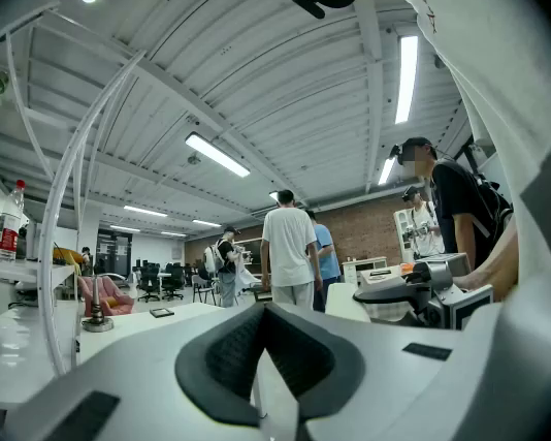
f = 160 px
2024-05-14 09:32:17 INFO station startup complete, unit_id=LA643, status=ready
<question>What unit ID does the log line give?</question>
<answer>LA643</answer>
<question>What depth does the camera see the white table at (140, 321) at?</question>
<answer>Approximately 0.51 m.</answer>
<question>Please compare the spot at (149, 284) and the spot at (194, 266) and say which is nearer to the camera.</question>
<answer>The spot at (149, 284).</answer>
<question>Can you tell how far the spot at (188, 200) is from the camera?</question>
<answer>Approximately 3.93 m.</answer>
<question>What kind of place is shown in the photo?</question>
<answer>It is a large indoor workspace with a white ceiling, long ceiling lights and a brick wall.</answer>
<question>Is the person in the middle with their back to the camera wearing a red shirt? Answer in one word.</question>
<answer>No</answer>
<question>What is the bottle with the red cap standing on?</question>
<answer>A white shelf or table</answer>
